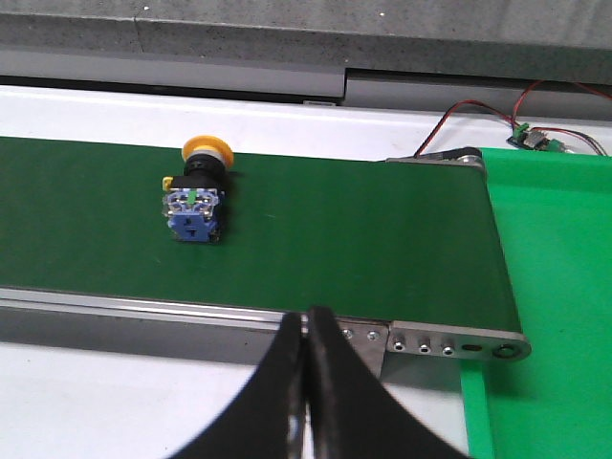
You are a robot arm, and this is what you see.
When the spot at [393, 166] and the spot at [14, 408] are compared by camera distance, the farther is the spot at [393, 166].
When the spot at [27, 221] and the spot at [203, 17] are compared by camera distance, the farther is the spot at [203, 17].
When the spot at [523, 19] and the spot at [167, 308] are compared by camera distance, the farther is the spot at [523, 19].
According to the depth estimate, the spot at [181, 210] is 30.5 centimetres from the camera.
